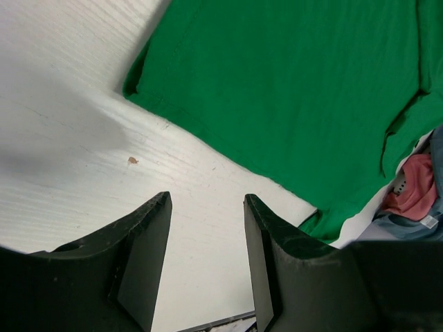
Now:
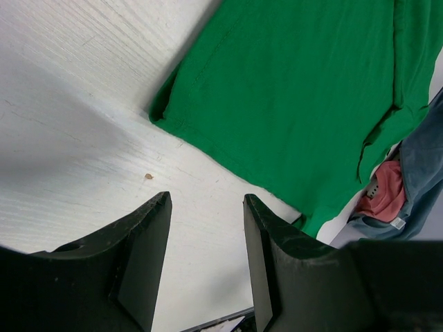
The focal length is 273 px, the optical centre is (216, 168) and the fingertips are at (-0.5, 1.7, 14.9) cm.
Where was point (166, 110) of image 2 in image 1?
[140, 83]
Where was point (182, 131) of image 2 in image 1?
[163, 109]
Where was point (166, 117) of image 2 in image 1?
[140, 91]
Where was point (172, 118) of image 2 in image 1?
[148, 93]
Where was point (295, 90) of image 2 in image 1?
[298, 68]
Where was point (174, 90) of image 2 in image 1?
[147, 61]
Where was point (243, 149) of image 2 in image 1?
[241, 134]
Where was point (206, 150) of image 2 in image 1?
[197, 133]
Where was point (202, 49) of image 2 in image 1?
[178, 15]
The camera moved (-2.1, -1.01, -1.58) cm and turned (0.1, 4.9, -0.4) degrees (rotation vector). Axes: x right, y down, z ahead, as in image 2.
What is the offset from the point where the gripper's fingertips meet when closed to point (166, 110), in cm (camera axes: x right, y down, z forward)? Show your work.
Match in image 1: (140, 83)
Lens distortion: small
Without the rotation = (140, 83) rotated by (-0.1, -4.9, 0.4) degrees = (115, 81)
Shift in x = 115 - 166 = -51 px
Pixels from centre = 115 - 216 = -101 px
Depth = (focal length · move right - pixels from centre · move ahead) / shift = (273 · (-2.1) - (-101) · (-1.58)) / (-51) = (-573.3 - 159.58) / (-51) = -732.88 / (-51) = 14.4 cm
Right of the camera = (x - centre x) · depth / focal length = (166 - 216) · 14.4 / 273 = -2.6 cm
Down from the camera = (y - centre y) · depth / focal length = (110 - 168) · 14.4 / 273 = -3.1 cm
From the fingertips = (right, down, depth) - fingertips = (-2.6, -3.1, 14.4) - (-0.5, 1.7, 14.9) = (-2.1, -4.8, -0.5) cm
Between the fingers? no
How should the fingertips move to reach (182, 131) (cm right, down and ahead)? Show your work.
Match in image 1: (163, 109)
Lens distortion: small
Without the rotation = (163, 109) rotated by (-0.1, -4.9, 0.4) degrees = (139, 108)
Shift in x = 139 - 182 = -43 px
Pixels from centre = 139 - 216 = -77 px
Depth = (focal length · move right - pixels from centre · move ahead) / shift = (273 · (-2.1) - (-77) · (-1.58)) / (-43) = (-573.3 - 121.66) / (-43) = -694.96 / (-43) = 16.2 cm
Right of the camera = (x - centre x) · depth / focal length = (182 - 216) · 16.2 / 273 = -2.0 cm
Down from the camera = (y - centre y) · depth / focal length = (131 - 168) · 16.2 / 273 = -2.2 cm
From the fingertips = (right, down, depth) - fingertips = (-2.0, -2.2, 16.2) - (-0.5, 1.7, 14.9) = (-1.5, -3.9, 1.3) cm
Between the fingers? no
